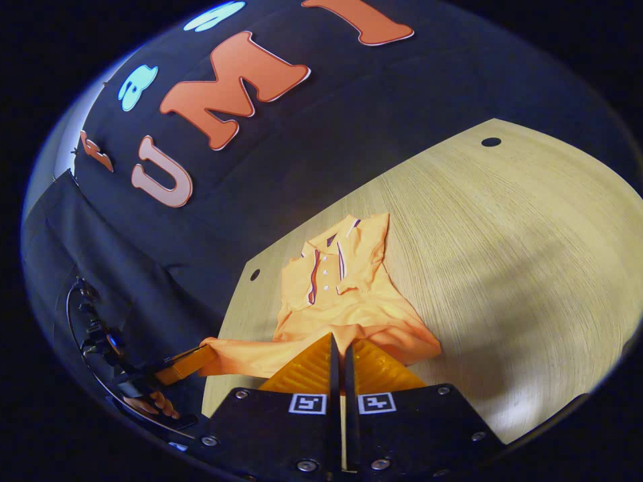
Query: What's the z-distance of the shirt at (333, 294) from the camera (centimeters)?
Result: Depth: 38.0 centimeters.
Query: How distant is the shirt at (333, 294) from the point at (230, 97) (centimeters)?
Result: Somewhere around 57.3 centimeters.
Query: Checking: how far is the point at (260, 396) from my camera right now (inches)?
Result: Its depth is about 2.5 inches.
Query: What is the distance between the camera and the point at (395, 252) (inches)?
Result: I'd say 13.8 inches.
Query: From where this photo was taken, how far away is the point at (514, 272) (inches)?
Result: Somewhere near 6.9 inches.
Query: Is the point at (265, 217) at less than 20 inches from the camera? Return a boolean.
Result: False
